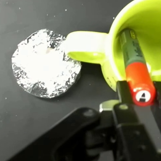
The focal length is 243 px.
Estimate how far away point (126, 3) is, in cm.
28.8
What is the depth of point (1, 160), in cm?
26.4
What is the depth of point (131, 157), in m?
0.08
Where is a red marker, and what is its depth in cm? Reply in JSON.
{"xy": [137, 69], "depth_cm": 16.8}
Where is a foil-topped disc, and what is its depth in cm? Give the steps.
Position in the image: (43, 63)
Opposite edges: (27, 37), (61, 94)
Apparent span = sqrt((61 - 27)**2 + (94 - 37)**2) = 66 px
Physical span ~ 7.1 cm
Distance from the camera = focal length * physical span / apparent span = 243 * 7.1 / 66 = 26.1 cm
